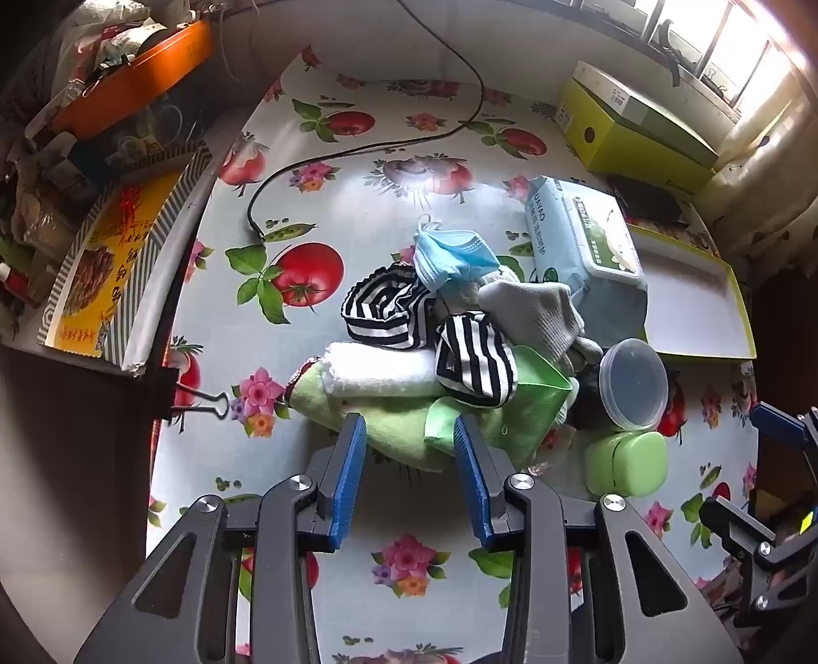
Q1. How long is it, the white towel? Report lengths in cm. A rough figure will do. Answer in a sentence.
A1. I'd guess 7 centimetres.

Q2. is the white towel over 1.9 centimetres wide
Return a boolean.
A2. true

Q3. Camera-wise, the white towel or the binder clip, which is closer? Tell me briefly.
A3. The white towel, by the look of it.

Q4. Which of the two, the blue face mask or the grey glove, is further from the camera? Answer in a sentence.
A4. The blue face mask is more distant.

